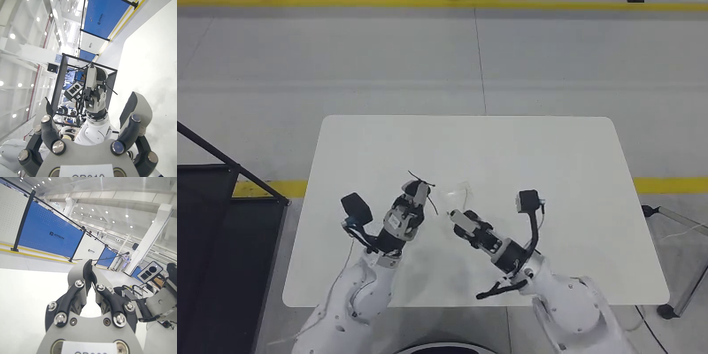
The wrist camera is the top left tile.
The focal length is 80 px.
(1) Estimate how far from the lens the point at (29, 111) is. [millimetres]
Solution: 4275 mm.
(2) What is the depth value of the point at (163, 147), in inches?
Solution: 7.9 in.
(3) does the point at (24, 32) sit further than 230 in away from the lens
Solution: No.
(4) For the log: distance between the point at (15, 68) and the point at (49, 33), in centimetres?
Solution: 232.1 cm.
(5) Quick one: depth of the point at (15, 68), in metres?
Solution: 2.859 m.
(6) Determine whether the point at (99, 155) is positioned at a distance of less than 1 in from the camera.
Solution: No.
